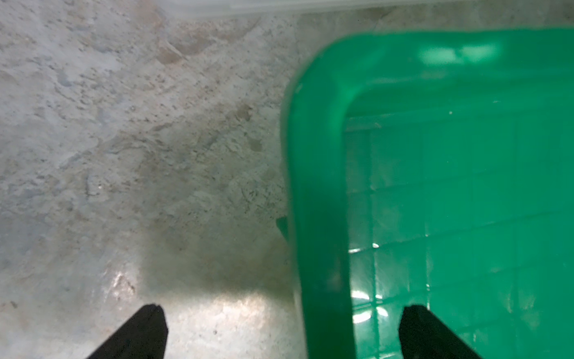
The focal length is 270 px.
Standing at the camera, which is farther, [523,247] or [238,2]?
[523,247]

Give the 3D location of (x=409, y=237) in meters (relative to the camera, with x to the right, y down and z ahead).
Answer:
(0.057, 0.025, 0.131)

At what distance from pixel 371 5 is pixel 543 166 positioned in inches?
4.49

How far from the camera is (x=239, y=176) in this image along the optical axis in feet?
0.376

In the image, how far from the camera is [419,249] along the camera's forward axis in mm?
133

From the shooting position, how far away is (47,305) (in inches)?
4.21

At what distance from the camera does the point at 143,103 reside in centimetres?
10.3

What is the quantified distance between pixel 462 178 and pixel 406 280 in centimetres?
5.2

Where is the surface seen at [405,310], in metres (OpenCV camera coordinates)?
(0.040, 0.041, 0.097)

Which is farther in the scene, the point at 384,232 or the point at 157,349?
the point at 384,232

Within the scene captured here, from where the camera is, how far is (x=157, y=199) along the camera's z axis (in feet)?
0.359

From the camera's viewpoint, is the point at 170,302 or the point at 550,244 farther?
the point at 550,244

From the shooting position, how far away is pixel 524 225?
0.142m

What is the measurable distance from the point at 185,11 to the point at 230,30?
1.8 centimetres

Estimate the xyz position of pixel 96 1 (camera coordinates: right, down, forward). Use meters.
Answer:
(-0.069, -0.060, 0.094)

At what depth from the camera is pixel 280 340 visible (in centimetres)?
13.0

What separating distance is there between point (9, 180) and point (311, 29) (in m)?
0.126

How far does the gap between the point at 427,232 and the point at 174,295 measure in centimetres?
11.6

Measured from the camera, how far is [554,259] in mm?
149

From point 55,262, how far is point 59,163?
0.116 feet

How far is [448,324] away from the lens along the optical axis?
0.467 ft
